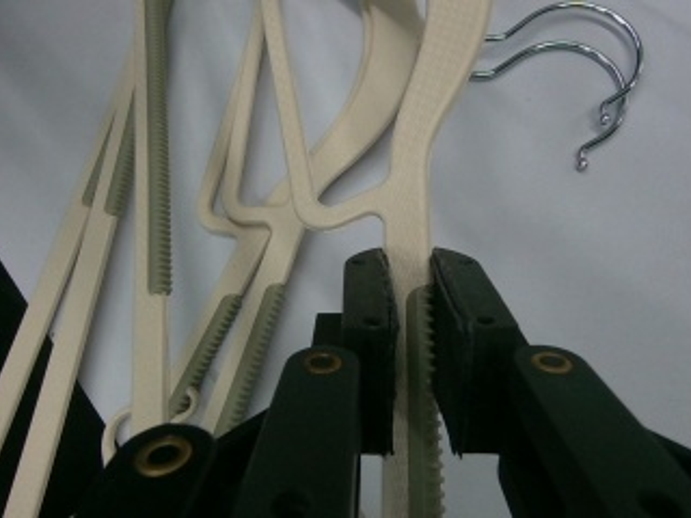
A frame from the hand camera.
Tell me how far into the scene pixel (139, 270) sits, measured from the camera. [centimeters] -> 17.7 centimeters.
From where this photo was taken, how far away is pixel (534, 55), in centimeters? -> 17.5 centimeters.
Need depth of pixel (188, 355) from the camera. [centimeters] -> 17.1 centimeters.
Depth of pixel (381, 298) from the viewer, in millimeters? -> 81 millimeters.
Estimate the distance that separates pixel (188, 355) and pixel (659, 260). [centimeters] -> 16.4 centimeters.
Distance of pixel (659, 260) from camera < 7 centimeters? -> No.
